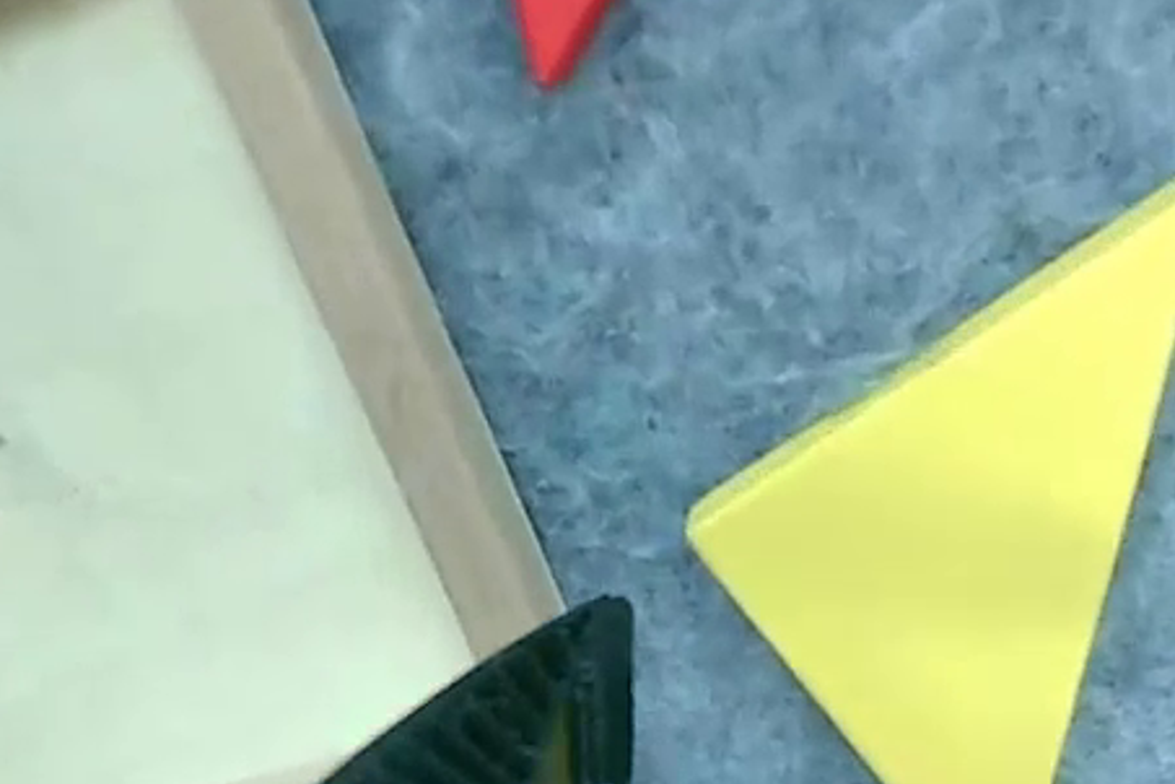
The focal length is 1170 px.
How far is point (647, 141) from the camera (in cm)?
12.8
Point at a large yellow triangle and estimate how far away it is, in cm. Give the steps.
Pixel: (922, 549)
Opposite edges: (769, 456), (1116, 553)
Apparent span = sqrt((1116 - 769)^2 + (553 - 456)^2) = 360 px
Real span: about 4.1 cm
Distance from the camera = focal length * real span / apparent span = 1170 * 4.1 / 360 = 13.3 cm
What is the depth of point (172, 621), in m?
0.154
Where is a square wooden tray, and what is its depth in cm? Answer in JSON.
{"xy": [185, 515], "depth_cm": 14.9}
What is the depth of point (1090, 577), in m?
0.133
